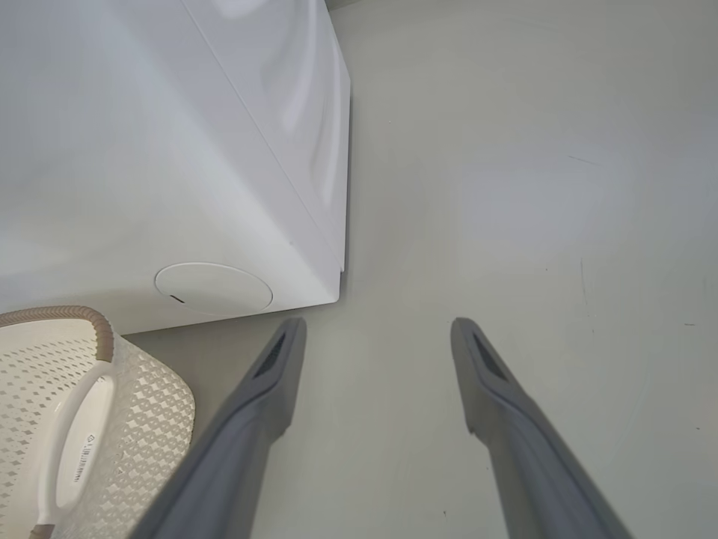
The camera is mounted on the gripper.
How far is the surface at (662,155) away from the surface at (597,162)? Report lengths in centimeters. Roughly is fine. I get 6 cm.
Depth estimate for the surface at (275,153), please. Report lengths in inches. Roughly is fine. About 11 in.
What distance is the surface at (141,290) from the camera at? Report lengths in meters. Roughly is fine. Roughly 0.35 m.
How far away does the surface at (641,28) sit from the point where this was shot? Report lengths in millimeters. Close to 460 mm.
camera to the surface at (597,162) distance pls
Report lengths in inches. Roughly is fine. Approximately 15 in.
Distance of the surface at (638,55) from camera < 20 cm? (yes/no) No.
